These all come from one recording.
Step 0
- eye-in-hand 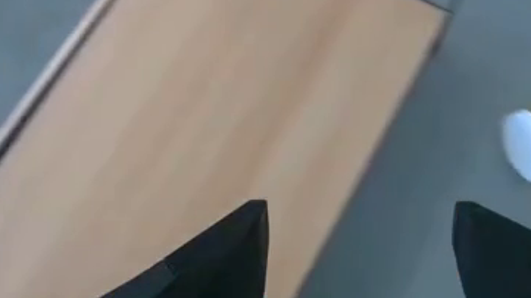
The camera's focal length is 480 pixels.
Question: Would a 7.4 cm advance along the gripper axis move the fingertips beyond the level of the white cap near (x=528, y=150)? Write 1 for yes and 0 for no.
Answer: 0

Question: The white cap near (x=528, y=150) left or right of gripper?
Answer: right

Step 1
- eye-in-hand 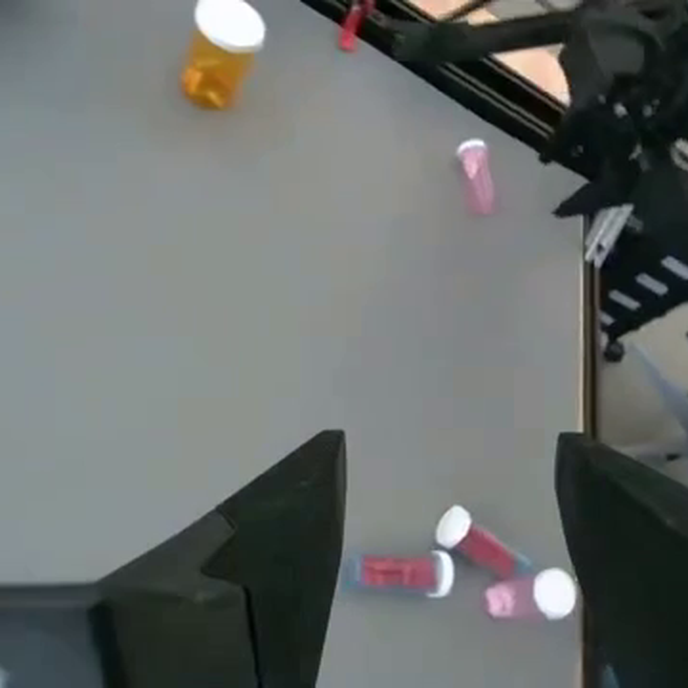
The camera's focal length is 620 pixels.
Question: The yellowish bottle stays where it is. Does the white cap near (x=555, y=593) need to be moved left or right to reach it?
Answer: left

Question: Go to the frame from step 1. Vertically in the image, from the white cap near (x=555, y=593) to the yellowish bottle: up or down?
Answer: up

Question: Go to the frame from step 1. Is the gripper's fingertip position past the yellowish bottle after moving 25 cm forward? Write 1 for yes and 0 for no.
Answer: 0

